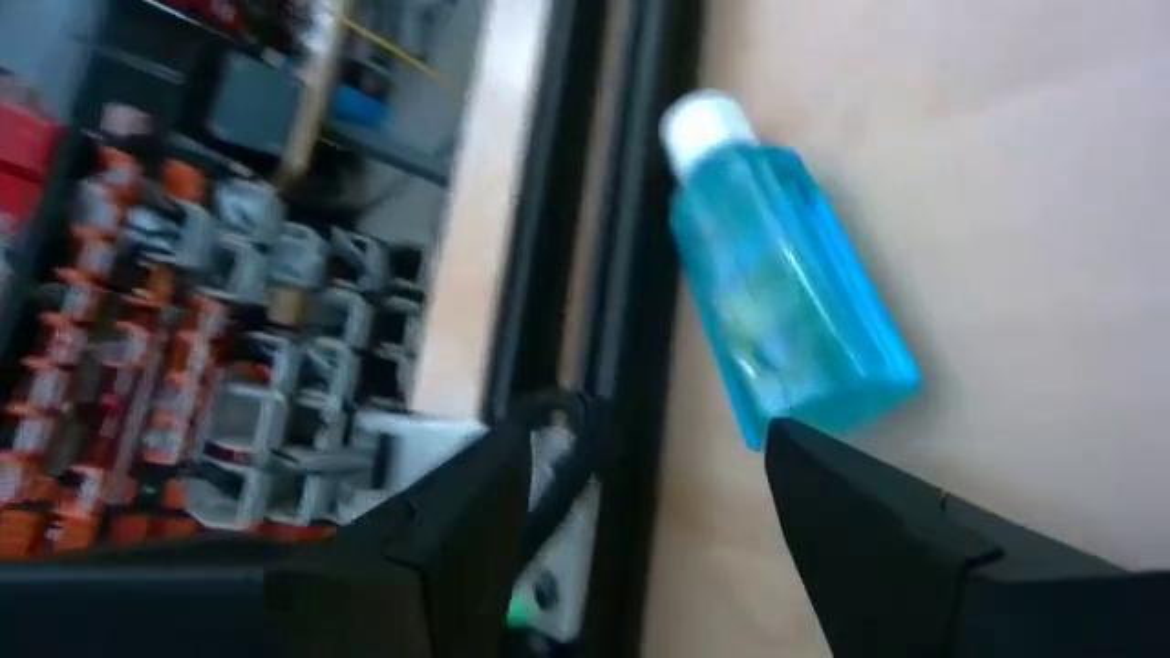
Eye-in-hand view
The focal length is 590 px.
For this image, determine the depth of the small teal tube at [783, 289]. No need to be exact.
approximately 12cm
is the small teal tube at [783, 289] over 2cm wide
yep
